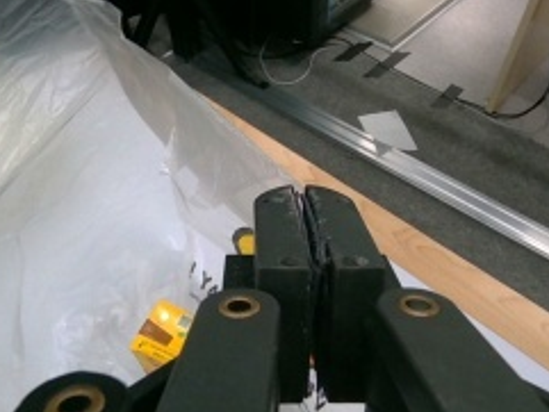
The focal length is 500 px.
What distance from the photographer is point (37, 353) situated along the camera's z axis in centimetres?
42.8

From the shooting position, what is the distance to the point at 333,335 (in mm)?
80

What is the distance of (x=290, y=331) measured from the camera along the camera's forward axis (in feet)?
0.264

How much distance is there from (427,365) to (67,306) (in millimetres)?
445

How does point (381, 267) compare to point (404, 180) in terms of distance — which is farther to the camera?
point (404, 180)

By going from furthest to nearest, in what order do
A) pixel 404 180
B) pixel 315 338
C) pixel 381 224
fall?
pixel 404 180 > pixel 381 224 > pixel 315 338

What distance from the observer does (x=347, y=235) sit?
3.52 inches

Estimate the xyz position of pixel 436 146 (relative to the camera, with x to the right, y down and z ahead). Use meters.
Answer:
(0.497, -0.181, 1.527)

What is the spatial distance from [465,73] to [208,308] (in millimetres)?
1870

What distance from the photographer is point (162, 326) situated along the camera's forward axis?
333 mm

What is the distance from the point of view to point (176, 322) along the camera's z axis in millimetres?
335

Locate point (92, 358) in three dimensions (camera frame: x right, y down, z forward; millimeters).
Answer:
(-157, 132, 422)

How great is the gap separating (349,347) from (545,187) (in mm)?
1539

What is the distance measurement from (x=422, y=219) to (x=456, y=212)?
100 millimetres

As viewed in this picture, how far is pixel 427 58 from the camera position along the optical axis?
1.812 metres

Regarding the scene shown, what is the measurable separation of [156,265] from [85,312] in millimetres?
76

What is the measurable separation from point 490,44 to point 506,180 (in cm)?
69.2

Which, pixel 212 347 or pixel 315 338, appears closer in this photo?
pixel 212 347

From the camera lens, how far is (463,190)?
1411 mm

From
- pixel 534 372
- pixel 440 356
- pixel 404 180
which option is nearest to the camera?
pixel 440 356

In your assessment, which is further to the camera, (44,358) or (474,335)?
(44,358)

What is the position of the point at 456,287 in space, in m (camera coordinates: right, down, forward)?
(0.181, 0.081, 0.490)

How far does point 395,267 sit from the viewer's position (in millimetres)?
489
